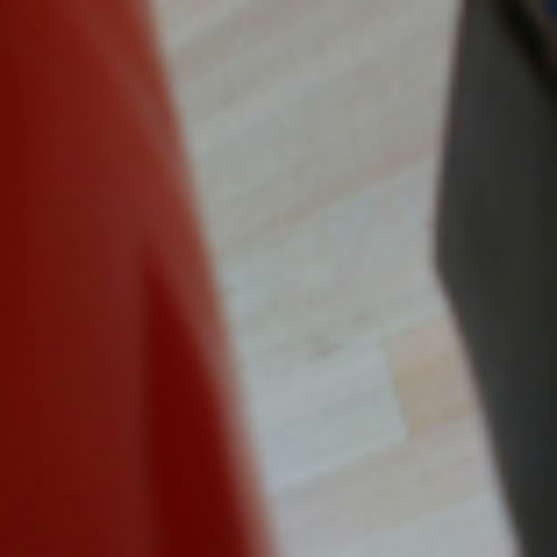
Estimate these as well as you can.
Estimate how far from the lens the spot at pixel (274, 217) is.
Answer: 15 centimeters
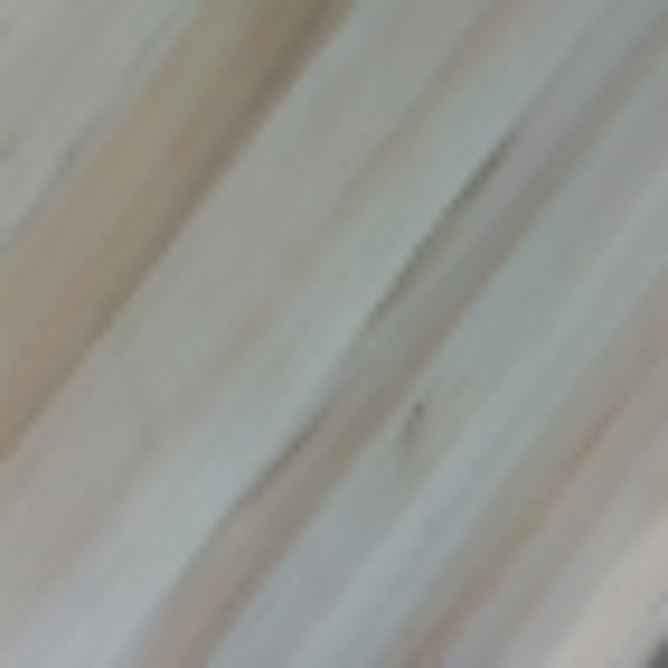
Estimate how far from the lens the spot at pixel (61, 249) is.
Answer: 28 centimeters
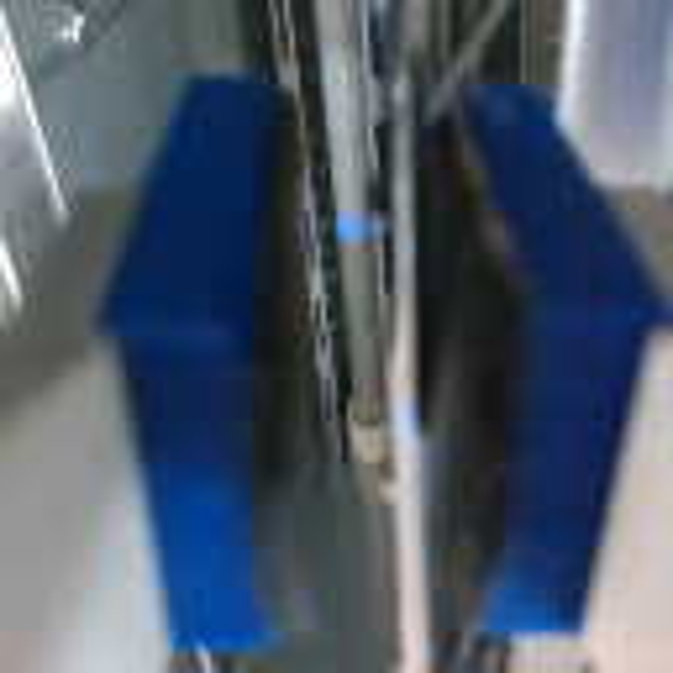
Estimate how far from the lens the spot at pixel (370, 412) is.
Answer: 20 centimeters
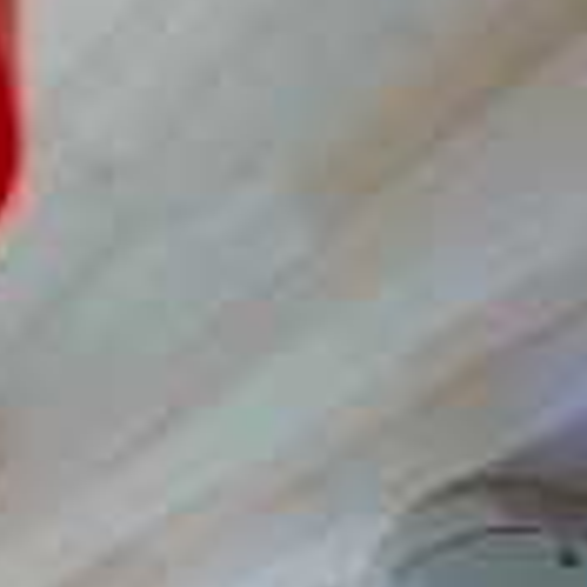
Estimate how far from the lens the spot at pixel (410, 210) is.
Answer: 34 centimeters
